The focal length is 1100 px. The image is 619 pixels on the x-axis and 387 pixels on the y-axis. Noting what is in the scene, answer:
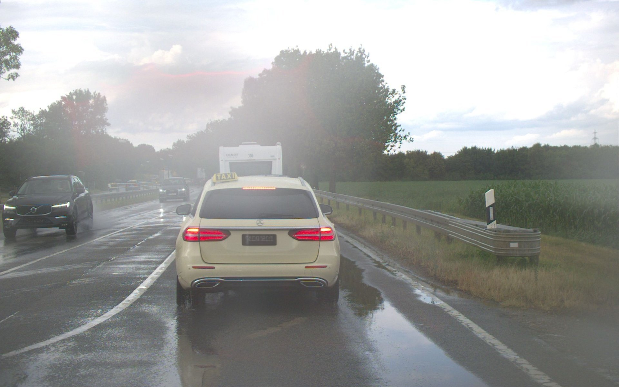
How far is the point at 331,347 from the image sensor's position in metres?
9.60

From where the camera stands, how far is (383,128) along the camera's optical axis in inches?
3134

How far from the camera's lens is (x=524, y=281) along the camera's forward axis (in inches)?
529

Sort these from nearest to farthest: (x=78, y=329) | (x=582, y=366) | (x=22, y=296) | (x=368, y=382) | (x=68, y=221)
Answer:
(x=368, y=382)
(x=582, y=366)
(x=78, y=329)
(x=22, y=296)
(x=68, y=221)

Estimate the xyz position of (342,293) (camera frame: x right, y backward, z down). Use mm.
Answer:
(384, -12057, 1129)

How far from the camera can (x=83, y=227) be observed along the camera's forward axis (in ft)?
100

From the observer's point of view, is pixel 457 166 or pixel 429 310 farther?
pixel 457 166

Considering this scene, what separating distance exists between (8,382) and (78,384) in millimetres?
591

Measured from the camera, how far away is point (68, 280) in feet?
52.5

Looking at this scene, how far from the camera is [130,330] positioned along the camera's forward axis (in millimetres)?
10723

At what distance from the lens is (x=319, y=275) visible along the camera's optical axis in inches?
453

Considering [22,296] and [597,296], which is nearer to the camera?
[597,296]

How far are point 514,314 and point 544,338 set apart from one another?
1.72 metres

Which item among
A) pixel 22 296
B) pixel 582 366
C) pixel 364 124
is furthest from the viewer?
pixel 364 124

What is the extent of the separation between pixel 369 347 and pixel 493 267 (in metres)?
6.08

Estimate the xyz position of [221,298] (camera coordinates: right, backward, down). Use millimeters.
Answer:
(-887, -11443, 1125)

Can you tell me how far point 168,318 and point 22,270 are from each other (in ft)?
23.9

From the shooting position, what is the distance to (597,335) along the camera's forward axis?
34.7ft

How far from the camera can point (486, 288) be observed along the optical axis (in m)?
13.6

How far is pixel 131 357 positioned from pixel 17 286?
679 cm

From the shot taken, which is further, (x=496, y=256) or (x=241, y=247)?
(x=496, y=256)

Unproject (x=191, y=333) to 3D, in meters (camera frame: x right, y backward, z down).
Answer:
(-1.18, -11.32, 1.46)

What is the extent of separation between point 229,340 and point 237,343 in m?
0.24
